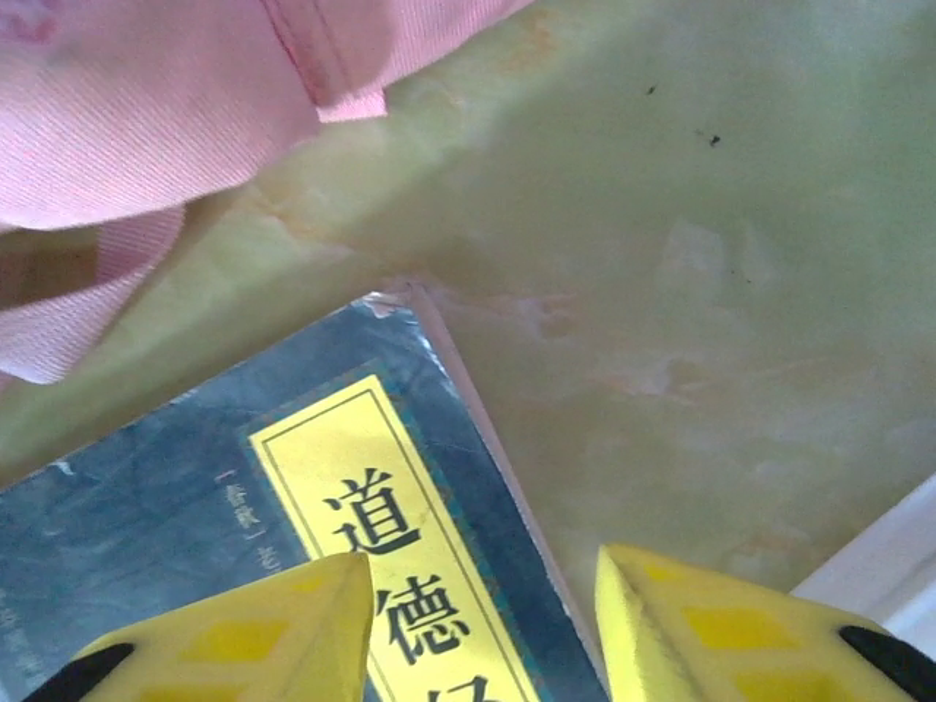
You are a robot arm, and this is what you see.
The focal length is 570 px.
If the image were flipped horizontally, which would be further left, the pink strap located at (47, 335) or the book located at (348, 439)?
the book
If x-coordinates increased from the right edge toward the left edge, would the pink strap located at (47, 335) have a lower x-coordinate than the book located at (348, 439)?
no
